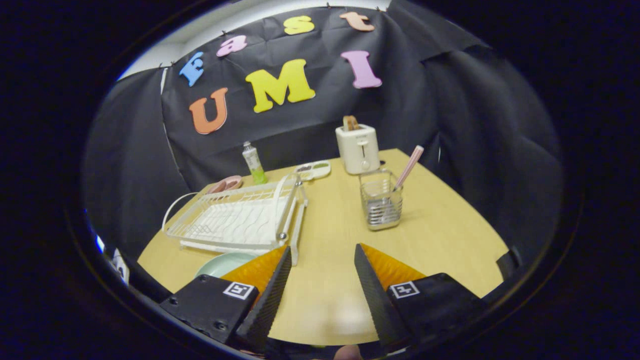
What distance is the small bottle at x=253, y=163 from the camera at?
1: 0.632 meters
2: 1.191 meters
1
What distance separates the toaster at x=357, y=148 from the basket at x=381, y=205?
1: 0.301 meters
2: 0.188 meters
1
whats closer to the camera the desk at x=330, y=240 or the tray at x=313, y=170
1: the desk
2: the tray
1
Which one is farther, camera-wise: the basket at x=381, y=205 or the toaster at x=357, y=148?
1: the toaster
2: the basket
1
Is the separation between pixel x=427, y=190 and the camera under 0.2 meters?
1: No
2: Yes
1
